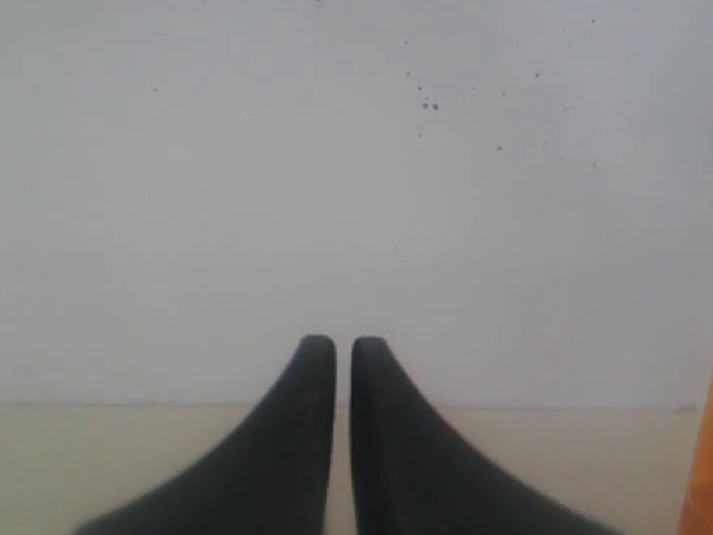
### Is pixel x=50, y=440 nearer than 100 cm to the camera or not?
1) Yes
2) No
1

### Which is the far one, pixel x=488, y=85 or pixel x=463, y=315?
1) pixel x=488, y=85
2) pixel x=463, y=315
2

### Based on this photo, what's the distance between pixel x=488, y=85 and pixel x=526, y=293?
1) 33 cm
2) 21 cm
2

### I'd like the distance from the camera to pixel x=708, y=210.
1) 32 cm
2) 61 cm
2

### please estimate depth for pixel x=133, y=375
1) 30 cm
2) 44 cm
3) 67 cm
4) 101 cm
3

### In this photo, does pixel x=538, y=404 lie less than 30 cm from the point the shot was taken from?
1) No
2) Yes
1

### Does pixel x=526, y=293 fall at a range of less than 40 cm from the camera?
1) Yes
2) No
2

